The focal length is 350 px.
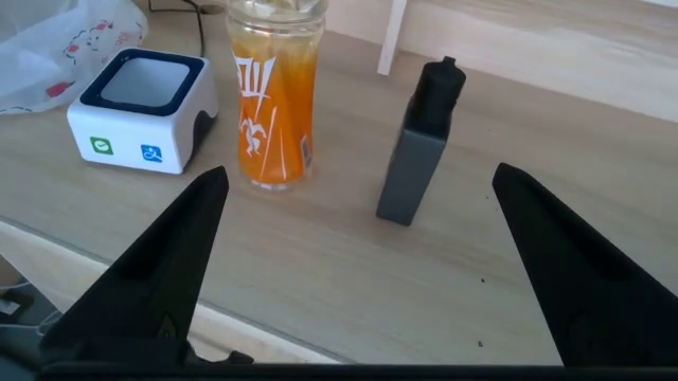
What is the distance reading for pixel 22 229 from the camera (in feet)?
0.960

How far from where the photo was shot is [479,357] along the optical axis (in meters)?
0.263

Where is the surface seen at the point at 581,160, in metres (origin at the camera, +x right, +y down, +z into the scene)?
(0.301, -0.039, 0.433)

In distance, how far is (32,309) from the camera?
1191 millimetres

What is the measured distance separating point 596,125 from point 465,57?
213 mm

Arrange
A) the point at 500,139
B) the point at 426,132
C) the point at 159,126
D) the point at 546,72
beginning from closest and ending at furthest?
the point at 426,132 → the point at 159,126 → the point at 500,139 → the point at 546,72

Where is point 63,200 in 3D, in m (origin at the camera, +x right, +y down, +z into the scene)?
(-0.250, 0.008, 0.314)

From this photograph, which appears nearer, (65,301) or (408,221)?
(408,221)

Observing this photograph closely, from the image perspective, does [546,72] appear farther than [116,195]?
Yes

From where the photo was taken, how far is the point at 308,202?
0.340m

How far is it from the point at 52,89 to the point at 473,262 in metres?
0.478

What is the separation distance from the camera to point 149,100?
0.319m

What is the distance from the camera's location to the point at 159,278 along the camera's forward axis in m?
0.075

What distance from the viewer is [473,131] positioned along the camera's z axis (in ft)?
1.464

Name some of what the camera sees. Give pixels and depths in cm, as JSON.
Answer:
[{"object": "white scanner box", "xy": [138, 111], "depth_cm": 30.5}, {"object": "white plastic shopping bag", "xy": [64, 48], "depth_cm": 38.3}, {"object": "dark grey pump bottle", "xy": [420, 143], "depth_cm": 24.4}, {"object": "orange drink bottle", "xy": [273, 95], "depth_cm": 25.1}]

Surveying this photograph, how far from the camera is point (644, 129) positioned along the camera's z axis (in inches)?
19.51

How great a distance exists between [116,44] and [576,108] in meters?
0.642

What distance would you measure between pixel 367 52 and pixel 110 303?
0.573 m
